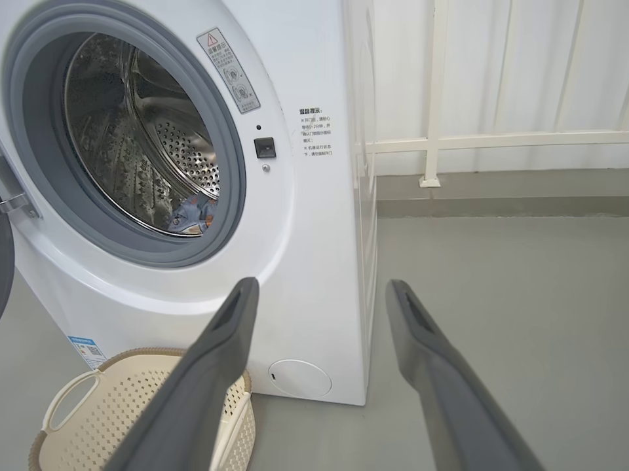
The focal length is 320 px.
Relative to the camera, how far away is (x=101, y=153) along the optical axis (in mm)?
553

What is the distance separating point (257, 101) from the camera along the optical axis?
319 millimetres

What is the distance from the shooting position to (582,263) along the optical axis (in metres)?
0.77

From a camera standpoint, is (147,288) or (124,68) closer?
(147,288)

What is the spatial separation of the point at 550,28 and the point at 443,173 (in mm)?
496

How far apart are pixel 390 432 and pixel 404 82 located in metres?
0.91

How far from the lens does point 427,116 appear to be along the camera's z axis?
979 mm

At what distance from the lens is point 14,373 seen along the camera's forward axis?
692 mm

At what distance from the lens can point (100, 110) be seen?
554 millimetres

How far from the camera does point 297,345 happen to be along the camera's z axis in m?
0.46

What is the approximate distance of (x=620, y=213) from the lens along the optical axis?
96.6 centimetres

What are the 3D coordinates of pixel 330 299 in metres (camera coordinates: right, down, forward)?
(0.022, 0.082, 0.408)

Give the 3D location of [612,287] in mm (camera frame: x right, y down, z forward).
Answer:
(658, 115, 685)

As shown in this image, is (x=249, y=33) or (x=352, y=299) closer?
(x=249, y=33)

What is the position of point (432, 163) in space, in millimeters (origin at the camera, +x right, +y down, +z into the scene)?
(377, -227, 1018)

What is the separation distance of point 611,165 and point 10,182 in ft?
5.05

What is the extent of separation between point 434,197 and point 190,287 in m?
0.81

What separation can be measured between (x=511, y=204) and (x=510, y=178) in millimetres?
128

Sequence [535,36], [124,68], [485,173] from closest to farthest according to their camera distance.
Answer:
[124,68], [535,36], [485,173]

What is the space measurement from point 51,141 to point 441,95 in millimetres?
907

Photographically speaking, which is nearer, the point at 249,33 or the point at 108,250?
the point at 249,33

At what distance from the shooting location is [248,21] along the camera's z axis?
0.27m

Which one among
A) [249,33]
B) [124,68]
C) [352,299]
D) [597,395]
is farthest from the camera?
[124,68]
